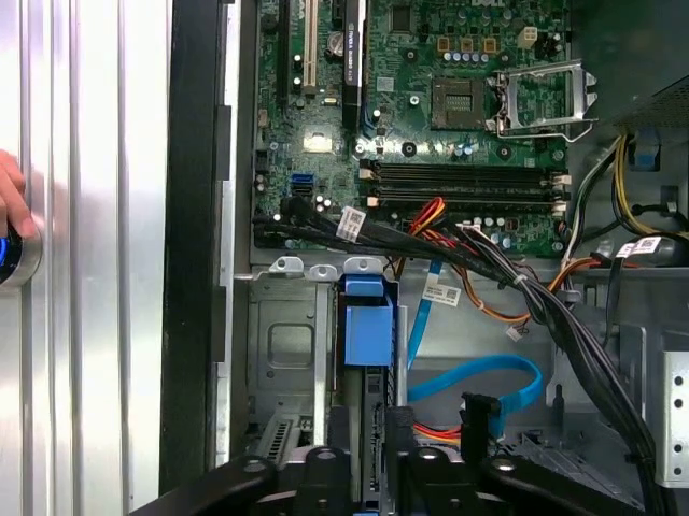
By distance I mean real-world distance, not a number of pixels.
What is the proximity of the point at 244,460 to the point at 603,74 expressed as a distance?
33.9cm

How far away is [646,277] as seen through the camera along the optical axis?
0.244 meters

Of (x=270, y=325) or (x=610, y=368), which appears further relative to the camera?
(x=270, y=325)

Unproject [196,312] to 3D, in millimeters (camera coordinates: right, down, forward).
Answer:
(-58, 20, 172)

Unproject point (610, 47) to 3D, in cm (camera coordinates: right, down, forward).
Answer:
(18.7, -14.9, 29.3)

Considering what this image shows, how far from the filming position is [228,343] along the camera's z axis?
17.9cm

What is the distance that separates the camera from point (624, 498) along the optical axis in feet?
0.833

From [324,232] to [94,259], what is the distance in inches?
8.14

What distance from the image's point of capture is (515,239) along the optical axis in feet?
1.088

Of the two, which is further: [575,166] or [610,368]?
[575,166]

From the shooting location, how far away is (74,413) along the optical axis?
34.4 centimetres

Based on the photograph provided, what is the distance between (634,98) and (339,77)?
20.2 centimetres

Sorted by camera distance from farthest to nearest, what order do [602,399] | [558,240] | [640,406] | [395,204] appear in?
[558,240], [395,204], [640,406], [602,399]

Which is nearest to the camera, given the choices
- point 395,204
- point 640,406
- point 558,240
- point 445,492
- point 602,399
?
point 445,492

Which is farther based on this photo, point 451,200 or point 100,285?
point 100,285

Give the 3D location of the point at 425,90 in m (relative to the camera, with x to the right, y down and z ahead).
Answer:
(0.066, -0.135, 0.334)

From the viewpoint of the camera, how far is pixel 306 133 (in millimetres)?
331

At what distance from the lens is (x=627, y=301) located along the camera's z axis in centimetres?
26.0

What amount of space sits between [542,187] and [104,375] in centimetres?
37.7

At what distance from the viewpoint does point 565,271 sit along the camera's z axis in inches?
12.19

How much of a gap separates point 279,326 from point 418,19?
267mm

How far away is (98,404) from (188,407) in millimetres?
228

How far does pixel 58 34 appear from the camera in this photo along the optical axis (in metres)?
0.346
